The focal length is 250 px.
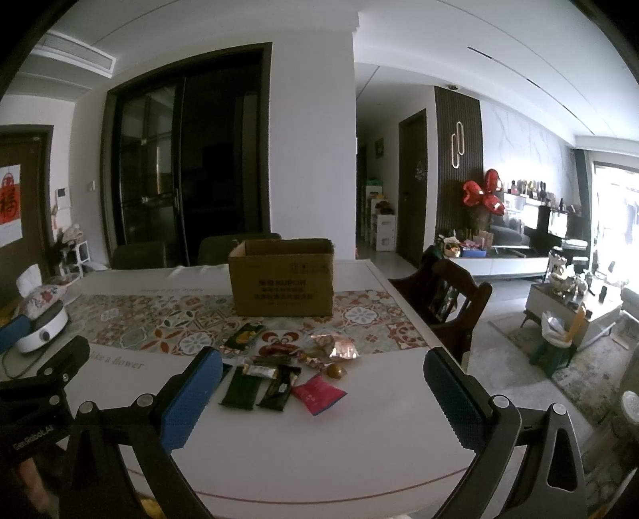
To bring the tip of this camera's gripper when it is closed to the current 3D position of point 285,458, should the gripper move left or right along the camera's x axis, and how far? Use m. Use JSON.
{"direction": "left", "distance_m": 0.047}

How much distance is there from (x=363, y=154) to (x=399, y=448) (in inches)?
201.83

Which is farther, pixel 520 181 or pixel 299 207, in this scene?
pixel 520 181

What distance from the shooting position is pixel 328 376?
37.8 centimetres

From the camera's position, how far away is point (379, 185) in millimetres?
4088

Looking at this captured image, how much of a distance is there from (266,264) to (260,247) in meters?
0.148

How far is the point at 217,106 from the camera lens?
142.8cm

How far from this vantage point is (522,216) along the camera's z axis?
248.0cm

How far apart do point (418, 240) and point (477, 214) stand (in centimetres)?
86.1

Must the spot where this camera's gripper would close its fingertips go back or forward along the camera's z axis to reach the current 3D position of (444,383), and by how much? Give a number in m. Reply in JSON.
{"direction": "back", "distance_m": 0.045}

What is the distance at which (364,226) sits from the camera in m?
4.127

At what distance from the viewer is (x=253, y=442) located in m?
0.251

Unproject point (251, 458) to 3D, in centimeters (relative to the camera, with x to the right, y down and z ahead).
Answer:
(-8.6, 22.1, 22.7)

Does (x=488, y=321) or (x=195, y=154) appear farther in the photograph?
(x=488, y=321)

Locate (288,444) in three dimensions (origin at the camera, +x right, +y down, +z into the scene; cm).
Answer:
(-4.3, 21.1, 25.3)

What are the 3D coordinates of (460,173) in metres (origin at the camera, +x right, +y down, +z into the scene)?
(1.544, -1.152, 2.304)

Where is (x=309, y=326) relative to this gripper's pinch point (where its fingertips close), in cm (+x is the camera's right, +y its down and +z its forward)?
(-3.1, 7.4, 39.5)

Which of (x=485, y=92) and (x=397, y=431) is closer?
(x=397, y=431)

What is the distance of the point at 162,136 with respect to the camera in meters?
1.414

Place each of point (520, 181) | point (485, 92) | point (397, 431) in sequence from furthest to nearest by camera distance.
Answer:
point (520, 181) > point (485, 92) > point (397, 431)

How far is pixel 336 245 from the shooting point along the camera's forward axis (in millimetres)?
1745

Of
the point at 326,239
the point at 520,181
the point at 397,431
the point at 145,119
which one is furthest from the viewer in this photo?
the point at 520,181

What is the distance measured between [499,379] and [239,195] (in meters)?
2.255

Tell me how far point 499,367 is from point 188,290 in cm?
186.2

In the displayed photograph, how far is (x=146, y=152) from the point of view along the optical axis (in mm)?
1439

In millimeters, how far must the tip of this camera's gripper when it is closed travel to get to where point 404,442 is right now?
236

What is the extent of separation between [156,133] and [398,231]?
3395 mm
